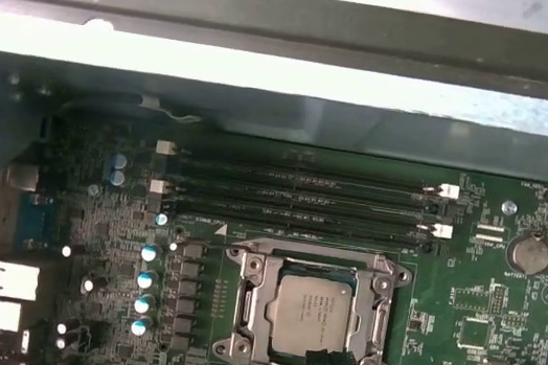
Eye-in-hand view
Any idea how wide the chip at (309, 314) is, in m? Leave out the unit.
0.044
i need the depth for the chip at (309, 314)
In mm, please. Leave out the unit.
226
